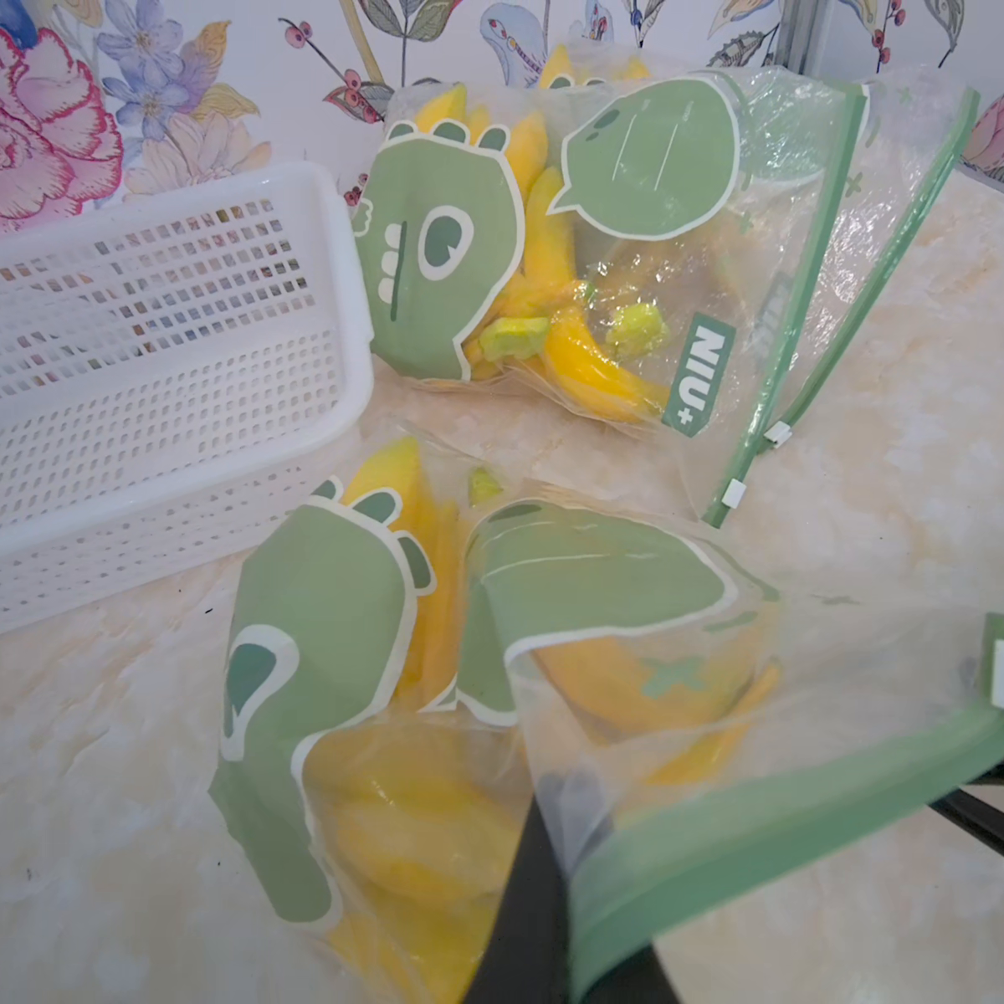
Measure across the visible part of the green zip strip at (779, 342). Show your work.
Actual size ≈ 26.4 cm
Edges: (718, 526), (864, 92)
Apparent size = sqrt((864 - 718)^2 + (526 - 92)^2) = 458 px
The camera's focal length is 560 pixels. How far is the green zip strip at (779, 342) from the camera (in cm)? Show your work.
Depth = focal length * actual size / apparent size = 560 * 26.4 / 458 = 32.3 cm
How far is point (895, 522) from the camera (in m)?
0.331
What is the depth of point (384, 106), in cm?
47.9
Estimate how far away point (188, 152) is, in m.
0.425
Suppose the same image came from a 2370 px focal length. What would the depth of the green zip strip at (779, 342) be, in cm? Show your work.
Depth = focal length * actual size / apparent size = 2370 * 26.4 / 458 = 136.6 cm
